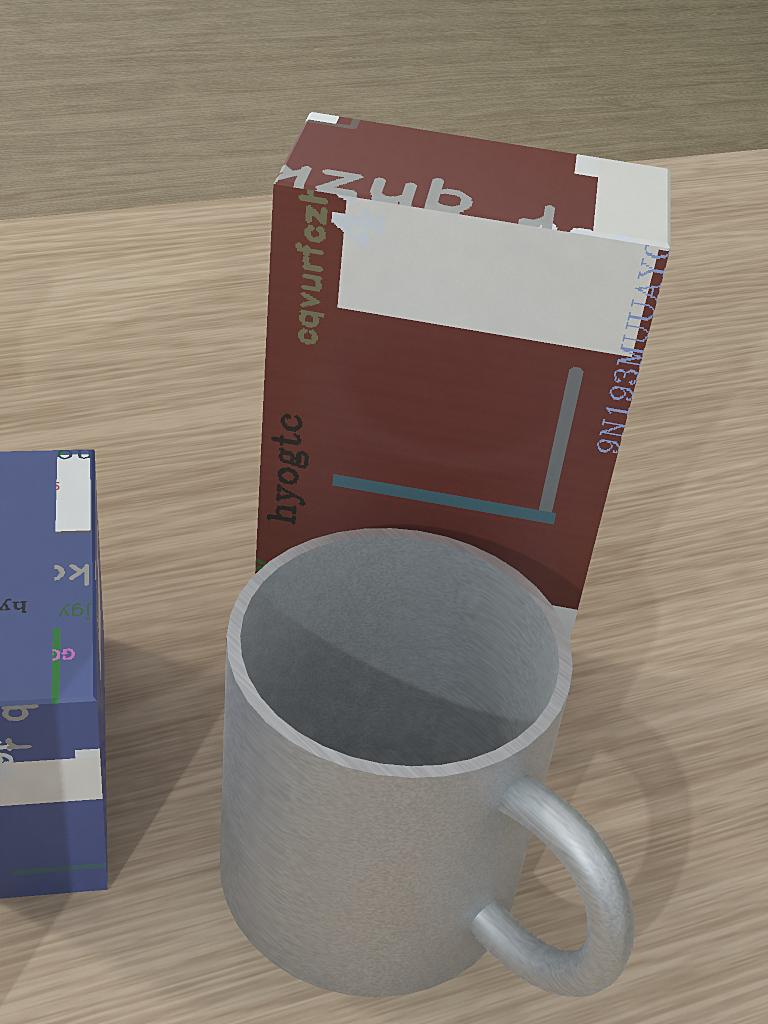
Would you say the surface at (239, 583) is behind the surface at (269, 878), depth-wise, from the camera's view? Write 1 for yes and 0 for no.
1

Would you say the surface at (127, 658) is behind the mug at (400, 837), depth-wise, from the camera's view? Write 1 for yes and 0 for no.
1

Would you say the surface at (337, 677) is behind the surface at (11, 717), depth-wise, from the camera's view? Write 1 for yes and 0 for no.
1

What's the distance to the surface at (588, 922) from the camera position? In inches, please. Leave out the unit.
11.4

